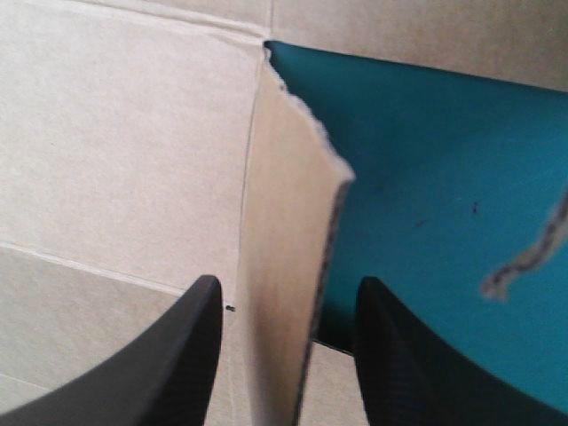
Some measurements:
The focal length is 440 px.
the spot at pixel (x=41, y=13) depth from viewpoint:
14.4 cm.
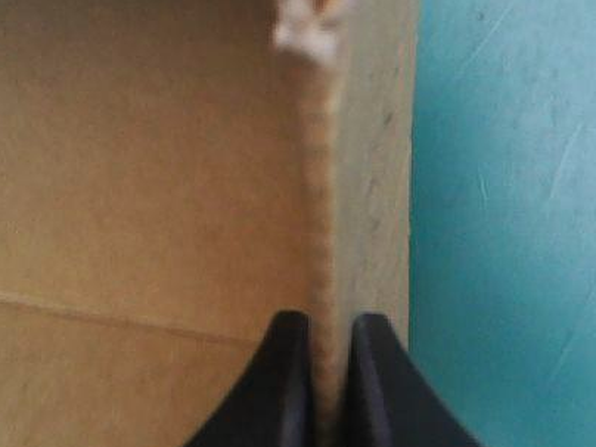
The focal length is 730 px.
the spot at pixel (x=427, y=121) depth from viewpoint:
23.8 cm.
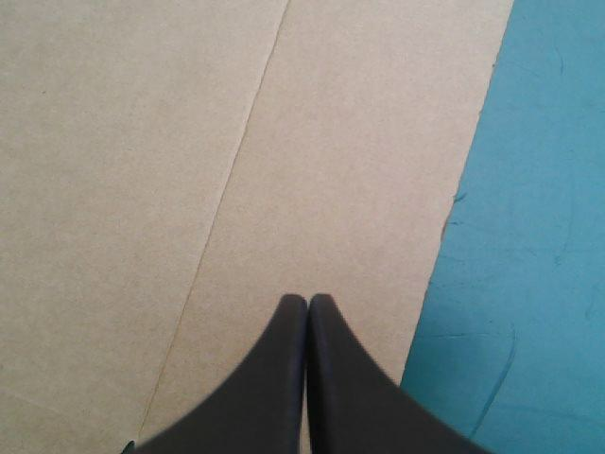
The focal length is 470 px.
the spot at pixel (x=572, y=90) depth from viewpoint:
19.9 cm.
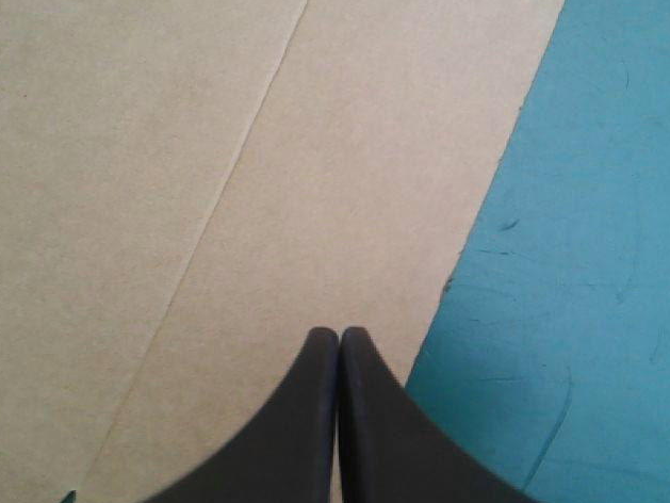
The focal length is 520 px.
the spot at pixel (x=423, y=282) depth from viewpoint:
20.1 cm.
